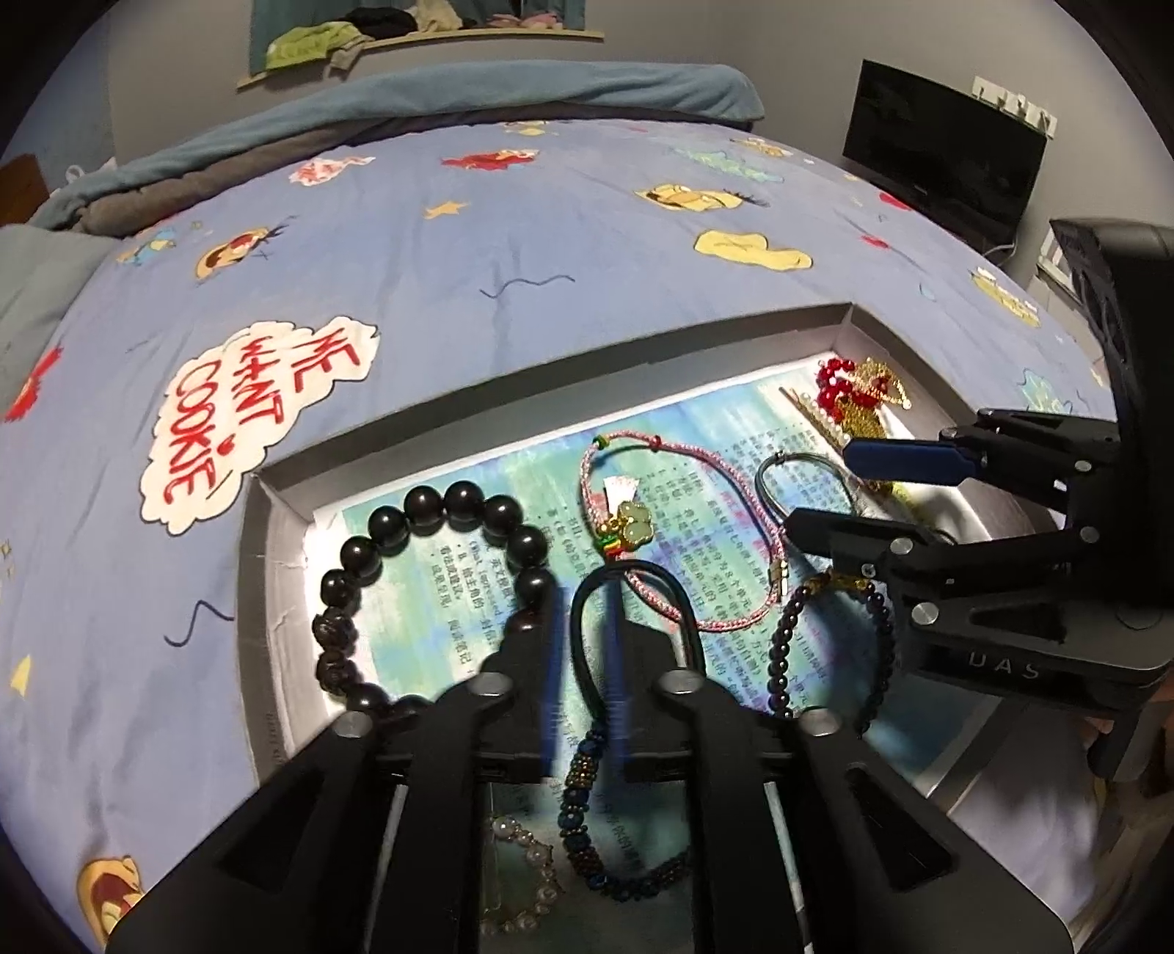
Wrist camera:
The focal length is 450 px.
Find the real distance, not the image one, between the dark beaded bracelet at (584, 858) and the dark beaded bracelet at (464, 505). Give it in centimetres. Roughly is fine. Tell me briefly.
Around 12 cm.
